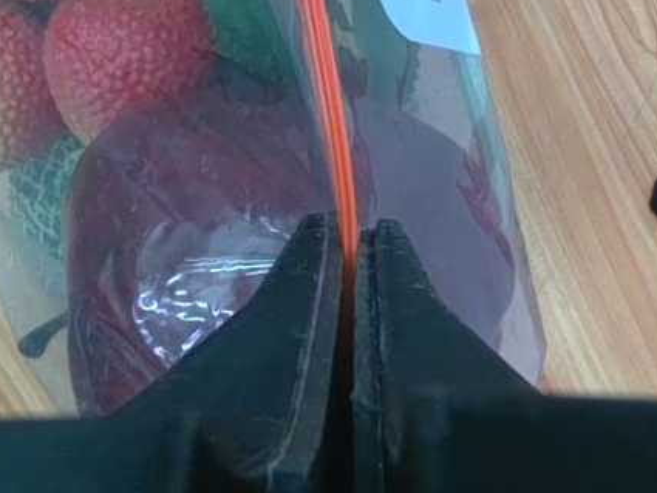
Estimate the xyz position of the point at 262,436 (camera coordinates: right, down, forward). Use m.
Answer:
(-0.005, 0.014, 0.075)

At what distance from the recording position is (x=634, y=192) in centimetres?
40.0

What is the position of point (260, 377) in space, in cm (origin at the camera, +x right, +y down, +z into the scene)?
(-0.6, 1.1, 9.1)

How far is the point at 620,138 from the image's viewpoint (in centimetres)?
39.8

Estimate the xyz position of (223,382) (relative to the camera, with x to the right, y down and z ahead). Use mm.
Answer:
(-9, 12, 89)

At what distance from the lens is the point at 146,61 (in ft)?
0.59

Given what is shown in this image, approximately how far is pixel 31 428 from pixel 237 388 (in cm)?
5.4

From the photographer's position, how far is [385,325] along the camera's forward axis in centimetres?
10.2

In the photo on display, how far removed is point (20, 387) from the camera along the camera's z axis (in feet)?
1.12

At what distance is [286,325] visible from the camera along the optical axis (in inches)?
4.08

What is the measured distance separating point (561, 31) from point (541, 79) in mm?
22

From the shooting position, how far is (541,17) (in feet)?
1.27

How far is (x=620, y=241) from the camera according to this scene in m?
0.40

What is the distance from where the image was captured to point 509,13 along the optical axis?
0.38 m

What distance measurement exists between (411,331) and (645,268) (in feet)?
1.06
